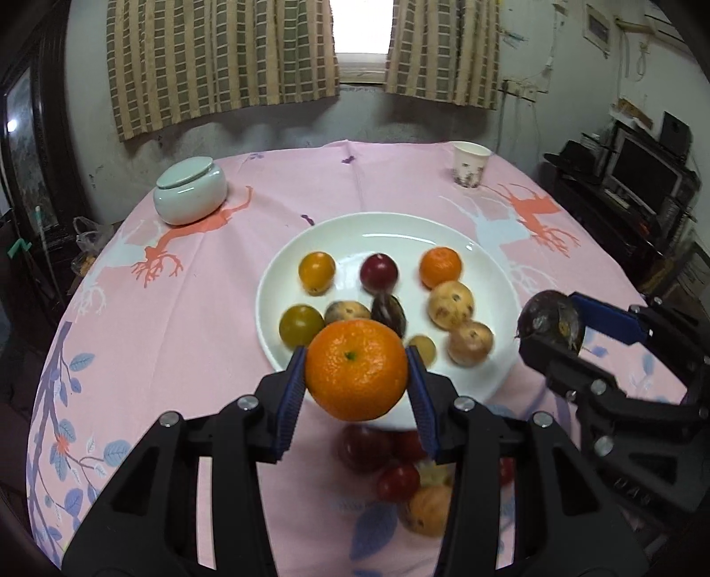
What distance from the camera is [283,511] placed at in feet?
0.458

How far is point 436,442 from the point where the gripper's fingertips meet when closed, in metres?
0.071

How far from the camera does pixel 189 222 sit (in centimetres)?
38.4

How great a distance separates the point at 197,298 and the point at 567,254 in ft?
1.705

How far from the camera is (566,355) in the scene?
9.0cm

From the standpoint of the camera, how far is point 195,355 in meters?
0.226

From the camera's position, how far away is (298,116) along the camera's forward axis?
2.938 ft

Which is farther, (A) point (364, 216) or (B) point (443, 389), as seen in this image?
(A) point (364, 216)

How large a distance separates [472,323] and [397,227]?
16.3cm

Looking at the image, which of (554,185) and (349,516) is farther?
(554,185)

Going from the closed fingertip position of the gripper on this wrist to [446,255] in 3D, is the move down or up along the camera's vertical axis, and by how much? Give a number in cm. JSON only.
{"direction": "up", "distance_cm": 6.2}

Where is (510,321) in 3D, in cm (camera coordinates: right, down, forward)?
(15.2, 3.8, 23.2)

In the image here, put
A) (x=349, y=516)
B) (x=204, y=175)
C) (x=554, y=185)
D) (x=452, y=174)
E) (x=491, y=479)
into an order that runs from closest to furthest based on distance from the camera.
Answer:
(x=491, y=479), (x=349, y=516), (x=204, y=175), (x=452, y=174), (x=554, y=185)

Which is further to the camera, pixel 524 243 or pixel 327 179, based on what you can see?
pixel 327 179

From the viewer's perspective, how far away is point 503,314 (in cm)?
24.5

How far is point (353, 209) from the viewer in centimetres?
40.1

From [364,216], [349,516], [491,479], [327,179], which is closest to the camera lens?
[491,479]

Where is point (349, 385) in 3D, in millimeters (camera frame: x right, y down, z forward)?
(-2, 37, 94)

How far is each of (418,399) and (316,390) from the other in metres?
0.039

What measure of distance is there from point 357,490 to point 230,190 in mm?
494

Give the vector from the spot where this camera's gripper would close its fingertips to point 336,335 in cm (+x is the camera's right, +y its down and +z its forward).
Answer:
(-0.7, -1.3, -2.3)

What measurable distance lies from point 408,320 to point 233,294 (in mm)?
190

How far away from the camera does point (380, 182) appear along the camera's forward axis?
0.459 metres

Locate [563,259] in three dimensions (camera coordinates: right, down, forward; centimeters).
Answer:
(31.6, -3.4, 32.3)

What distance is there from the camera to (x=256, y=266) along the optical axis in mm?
314

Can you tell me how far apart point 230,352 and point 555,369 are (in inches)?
9.93

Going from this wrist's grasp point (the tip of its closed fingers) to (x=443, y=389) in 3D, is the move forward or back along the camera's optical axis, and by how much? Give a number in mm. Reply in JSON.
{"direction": "back", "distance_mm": 45}
